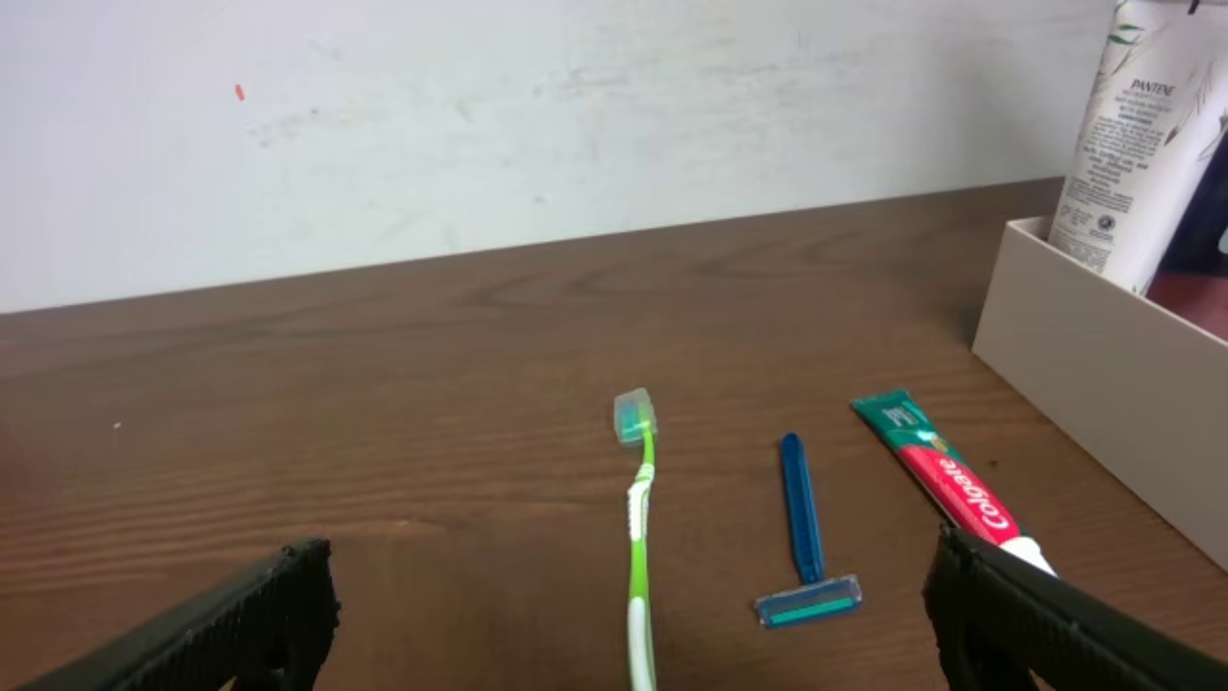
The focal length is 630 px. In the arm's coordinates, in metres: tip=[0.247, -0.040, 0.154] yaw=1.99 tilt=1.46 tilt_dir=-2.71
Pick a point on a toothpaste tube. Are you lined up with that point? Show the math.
Toothpaste tube: at (889, 411)
Going straight down, the gripper lands: below the picture
Gap right in the picture: about 0.144 m
Gap up in the picture: about 0.216 m
Picture right, in the arm's axes = (cos(yaw), sin(yaw)) = (cos(1.99), sin(1.99)) = (-0.407, 0.913)
Picture up, in the arm's axes = (-sin(yaw), cos(yaw)) = (-0.913, -0.407)
Move = gap right * picture right + gap up * picture up = 0.144 * (-0.407, 0.913) + 0.216 * (-0.913, -0.407) = (-0.256, 0.044) m
Goal = tip + move = (0.247, -0.040) + (-0.256, 0.044) = (-0.009, 0.004) m
Distance to move = sqrt((-0.256)^2 + 0.044^2) = 0.260 m
Lined up (within 0.02 m)? 0.260 >= 0.02, so no
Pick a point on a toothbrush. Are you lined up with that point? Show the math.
Toothbrush: at (634, 405)
Going straight down, the gripper lands: below the picture
Gap right in the picture: about 0.000 m
Gap up in the picture: about 0.234 m
Picture right, in the arm's axes = (cos(yaw), sin(yaw)) = (cos(1.99), sin(1.99)) = (-0.407, 0.913)
Picture up, in the arm's axes = (-sin(yaw), cos(yaw)) = (-0.913, -0.407)
Move = gap right * picture right + gap up * picture up = 0.000 * (-0.407, 0.913) + 0.234 * (-0.913, -0.407) = (-0.214, -0.095) m
Goal = tip + move = (0.247, -0.040) + (-0.214, -0.095) = (0.033, -0.135) m
Distance to move = sqrt((-0.214)^2 + (-0.095)^2) = 0.234 m
Lined up (within 0.02 m)? 0.234 >= 0.02, so no
